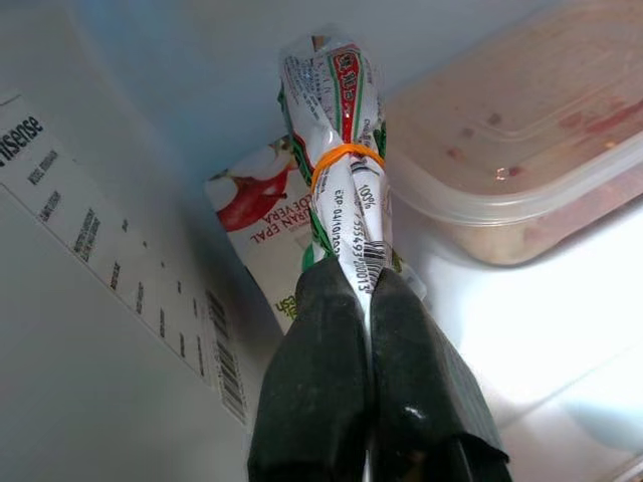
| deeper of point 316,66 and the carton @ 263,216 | the carton @ 263,216 |
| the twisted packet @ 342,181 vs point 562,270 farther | point 562,270 |
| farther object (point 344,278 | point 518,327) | point 518,327 |
